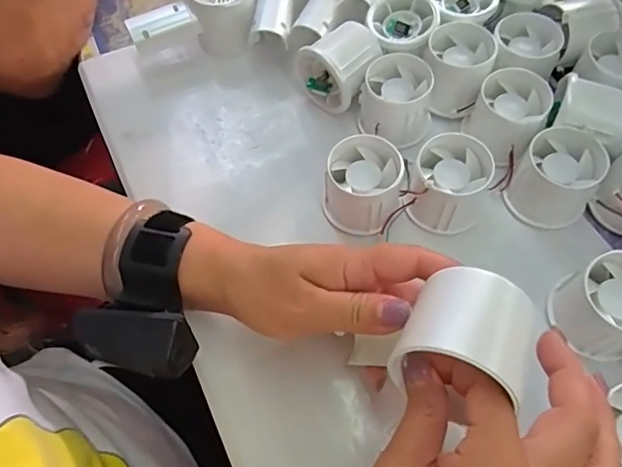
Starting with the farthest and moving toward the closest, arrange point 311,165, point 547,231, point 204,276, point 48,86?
point 48,86, point 311,165, point 547,231, point 204,276

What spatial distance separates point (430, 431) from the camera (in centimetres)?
21.7

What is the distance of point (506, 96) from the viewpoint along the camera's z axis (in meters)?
0.36

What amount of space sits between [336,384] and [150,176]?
22.0cm

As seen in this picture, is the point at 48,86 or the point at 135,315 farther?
the point at 48,86

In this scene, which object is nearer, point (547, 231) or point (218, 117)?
point (547, 231)

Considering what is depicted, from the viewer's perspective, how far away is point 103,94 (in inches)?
17.08

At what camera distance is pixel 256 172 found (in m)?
0.40

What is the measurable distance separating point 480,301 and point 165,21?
34.3 cm

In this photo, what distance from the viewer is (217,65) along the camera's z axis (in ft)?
1.46

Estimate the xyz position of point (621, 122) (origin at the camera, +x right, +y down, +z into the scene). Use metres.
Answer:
(0.218, -0.078, 0.340)

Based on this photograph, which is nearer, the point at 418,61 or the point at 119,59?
the point at 418,61

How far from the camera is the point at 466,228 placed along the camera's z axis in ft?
1.16

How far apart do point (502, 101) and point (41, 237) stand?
327 mm

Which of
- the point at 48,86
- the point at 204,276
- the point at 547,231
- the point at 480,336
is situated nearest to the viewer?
the point at 480,336

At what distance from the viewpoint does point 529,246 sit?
0.34 m

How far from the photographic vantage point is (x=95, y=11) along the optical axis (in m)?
0.47

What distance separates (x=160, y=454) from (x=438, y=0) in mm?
425

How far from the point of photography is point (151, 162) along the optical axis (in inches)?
15.79

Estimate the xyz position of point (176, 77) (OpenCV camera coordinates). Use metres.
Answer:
(-0.121, -0.141, 0.444)

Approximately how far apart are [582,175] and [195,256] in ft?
0.85

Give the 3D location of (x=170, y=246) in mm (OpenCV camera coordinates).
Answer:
(-81, 7, 285)

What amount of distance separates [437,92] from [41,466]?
1.115ft
